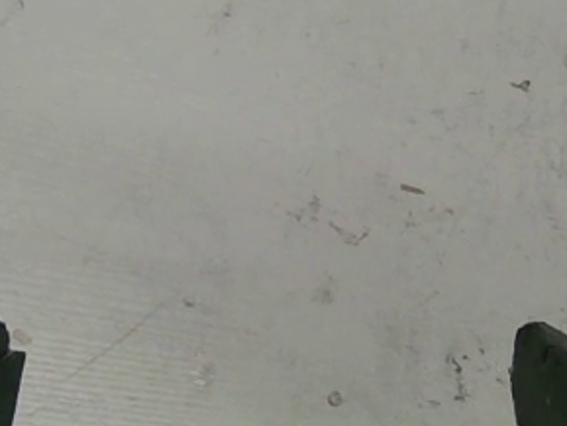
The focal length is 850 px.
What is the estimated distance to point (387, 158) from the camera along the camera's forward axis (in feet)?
1.37

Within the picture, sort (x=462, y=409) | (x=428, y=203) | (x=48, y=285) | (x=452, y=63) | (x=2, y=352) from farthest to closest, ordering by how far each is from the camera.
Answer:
1. (x=452, y=63)
2. (x=428, y=203)
3. (x=462, y=409)
4. (x=48, y=285)
5. (x=2, y=352)

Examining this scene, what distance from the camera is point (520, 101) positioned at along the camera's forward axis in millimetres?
449

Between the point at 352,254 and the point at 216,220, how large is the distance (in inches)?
2.57

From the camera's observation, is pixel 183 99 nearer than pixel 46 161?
No

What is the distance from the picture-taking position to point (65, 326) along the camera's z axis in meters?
0.35

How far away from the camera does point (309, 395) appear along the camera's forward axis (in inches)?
14.62

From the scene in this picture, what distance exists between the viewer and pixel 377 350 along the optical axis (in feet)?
1.26

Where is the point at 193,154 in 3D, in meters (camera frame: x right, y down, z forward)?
(-0.041, -0.027, 0.392)

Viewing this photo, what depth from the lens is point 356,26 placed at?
0.44 metres

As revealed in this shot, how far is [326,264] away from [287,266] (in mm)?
19

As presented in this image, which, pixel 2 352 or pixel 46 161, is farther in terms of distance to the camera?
pixel 46 161

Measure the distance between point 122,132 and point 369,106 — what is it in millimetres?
122

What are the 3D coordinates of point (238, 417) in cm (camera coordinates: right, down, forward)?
(-1.9, 8.7, 36.1)

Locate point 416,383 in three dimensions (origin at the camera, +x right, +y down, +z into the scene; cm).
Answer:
(6.1, 7.8, 38.6)

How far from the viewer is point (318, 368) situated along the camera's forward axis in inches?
14.81

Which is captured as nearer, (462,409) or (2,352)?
(2,352)

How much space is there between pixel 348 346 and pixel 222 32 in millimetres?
162

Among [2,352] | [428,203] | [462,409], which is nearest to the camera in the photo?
[2,352]

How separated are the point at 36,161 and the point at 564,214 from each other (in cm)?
26.0

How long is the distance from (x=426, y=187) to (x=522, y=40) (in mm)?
109

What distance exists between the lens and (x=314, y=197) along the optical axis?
402 millimetres

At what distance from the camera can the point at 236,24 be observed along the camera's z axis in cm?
41.9
